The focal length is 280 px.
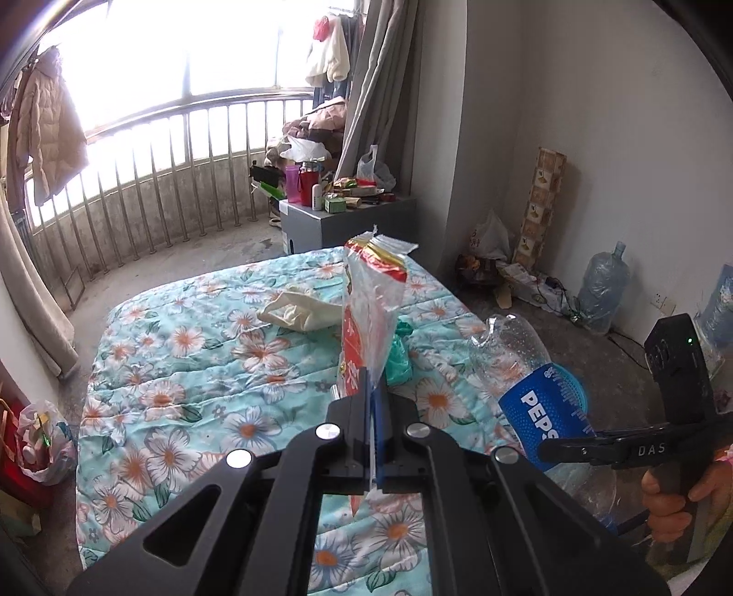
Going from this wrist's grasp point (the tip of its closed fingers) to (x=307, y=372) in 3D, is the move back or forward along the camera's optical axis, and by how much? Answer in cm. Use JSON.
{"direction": "forward", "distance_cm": 19.0}

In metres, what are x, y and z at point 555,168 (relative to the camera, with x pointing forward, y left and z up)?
(1.062, -0.959, 0.708)

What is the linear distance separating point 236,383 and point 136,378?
6.20 inches

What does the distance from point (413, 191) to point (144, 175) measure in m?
1.88

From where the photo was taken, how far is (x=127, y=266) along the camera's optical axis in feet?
5.02

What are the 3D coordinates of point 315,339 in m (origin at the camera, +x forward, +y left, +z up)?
(0.367, 0.067, -0.040)

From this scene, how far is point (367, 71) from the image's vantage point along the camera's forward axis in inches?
39.16

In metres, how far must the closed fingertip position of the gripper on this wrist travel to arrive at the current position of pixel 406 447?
0.06

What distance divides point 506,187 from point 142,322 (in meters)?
1.87

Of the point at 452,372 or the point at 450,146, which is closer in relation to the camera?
the point at 452,372

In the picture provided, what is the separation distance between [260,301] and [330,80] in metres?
1.85

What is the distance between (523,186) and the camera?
55.80 inches

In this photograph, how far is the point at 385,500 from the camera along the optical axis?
20.5cm

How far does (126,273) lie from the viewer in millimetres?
1442

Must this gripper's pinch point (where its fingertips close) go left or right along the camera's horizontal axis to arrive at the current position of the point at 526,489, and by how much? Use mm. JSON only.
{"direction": "right", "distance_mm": 41}

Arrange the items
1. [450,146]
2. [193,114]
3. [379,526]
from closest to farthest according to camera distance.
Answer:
[379,526], [450,146], [193,114]

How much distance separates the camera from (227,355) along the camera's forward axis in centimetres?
32.9

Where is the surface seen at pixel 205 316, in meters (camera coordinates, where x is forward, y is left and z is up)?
(0.386, 0.250, -0.012)

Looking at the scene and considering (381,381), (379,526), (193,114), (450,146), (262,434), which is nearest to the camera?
(381,381)

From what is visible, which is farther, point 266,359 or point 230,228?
point 230,228

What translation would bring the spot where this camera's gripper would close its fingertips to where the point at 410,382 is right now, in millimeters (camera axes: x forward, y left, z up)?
(182, -51, -50)

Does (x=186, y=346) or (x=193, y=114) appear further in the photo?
(x=193, y=114)

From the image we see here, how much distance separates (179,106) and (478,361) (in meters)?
2.27

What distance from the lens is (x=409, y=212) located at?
1.31 metres

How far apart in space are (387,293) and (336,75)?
1.97 m

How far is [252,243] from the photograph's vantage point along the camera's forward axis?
178.4 centimetres

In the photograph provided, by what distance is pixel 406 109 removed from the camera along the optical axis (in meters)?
1.21
